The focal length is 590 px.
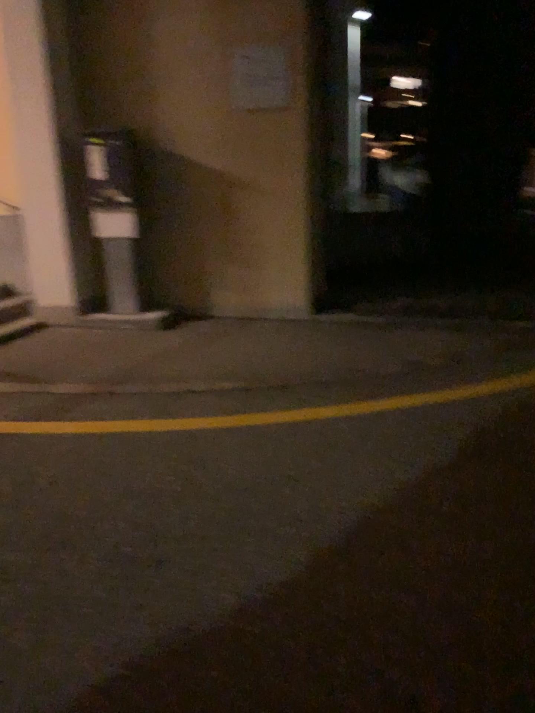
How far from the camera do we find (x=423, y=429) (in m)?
3.46

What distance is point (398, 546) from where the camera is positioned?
7.87ft

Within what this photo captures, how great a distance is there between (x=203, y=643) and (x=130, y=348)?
10.6 ft

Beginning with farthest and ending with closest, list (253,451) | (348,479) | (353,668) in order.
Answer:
(253,451) → (348,479) → (353,668)

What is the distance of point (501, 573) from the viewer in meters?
2.23

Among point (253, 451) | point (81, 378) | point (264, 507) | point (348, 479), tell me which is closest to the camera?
point (264, 507)

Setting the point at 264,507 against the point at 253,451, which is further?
the point at 253,451

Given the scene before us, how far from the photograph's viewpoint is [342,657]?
1855mm

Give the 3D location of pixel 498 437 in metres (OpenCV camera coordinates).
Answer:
(1.31, 0.50, 3.34)

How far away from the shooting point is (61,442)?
3.29 meters

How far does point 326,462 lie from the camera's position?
3080 millimetres

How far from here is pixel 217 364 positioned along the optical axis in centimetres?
451

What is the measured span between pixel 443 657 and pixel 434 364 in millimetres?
2837

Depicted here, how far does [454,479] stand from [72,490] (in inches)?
72.3

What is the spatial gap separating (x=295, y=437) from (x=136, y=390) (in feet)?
4.13

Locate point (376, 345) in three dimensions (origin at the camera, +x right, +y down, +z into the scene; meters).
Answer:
(0.91, -0.03, 4.92)

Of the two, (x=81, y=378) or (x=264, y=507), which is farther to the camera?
(x=81, y=378)

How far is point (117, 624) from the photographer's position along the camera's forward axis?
1.99 meters

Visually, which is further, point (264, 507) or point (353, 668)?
point (264, 507)

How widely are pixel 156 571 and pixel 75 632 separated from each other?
1.23 feet

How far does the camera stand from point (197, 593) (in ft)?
7.00

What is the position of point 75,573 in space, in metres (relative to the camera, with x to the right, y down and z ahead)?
(-0.72, 0.85, 2.23)

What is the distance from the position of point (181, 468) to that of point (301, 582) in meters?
1.04
